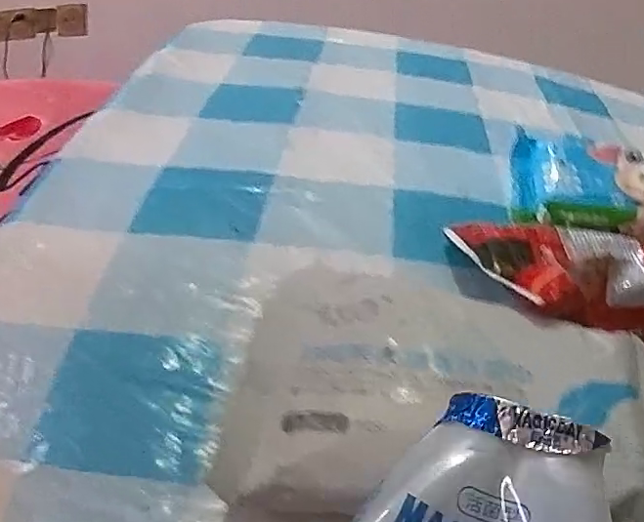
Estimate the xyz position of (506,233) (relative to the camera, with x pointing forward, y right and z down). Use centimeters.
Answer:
(24.2, 7.6, -1.3)

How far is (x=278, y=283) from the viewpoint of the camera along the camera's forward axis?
0.732 feet

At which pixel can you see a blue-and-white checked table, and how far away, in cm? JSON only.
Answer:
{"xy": [366, 76], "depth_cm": 40.6}

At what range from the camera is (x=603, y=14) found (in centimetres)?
127.6

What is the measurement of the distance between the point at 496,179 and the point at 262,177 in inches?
4.78

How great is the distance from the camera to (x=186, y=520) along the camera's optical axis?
14.9 centimetres

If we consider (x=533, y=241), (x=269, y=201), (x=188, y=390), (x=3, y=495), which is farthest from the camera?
(x=269, y=201)

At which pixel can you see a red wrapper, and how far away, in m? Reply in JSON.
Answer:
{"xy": [591, 280], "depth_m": 0.215}

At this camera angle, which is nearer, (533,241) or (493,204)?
(533,241)

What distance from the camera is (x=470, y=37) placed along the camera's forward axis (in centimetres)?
138.6

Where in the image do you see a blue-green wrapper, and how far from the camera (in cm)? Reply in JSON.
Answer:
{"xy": [602, 187], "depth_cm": 26.3}

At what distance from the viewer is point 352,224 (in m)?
0.26

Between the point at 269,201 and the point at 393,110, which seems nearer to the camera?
the point at 269,201

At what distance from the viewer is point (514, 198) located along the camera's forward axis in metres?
0.27

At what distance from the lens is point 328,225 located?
25.9cm

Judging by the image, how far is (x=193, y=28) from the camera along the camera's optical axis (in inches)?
18.36

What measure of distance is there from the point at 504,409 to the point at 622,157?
0.22 meters

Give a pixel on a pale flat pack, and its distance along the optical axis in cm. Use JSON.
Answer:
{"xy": [425, 378], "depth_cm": 16.6}

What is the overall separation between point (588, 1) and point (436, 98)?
45.74 inches

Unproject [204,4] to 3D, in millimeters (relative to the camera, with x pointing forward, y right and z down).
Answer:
(1420, -322, -659)

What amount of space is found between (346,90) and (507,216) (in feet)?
0.51
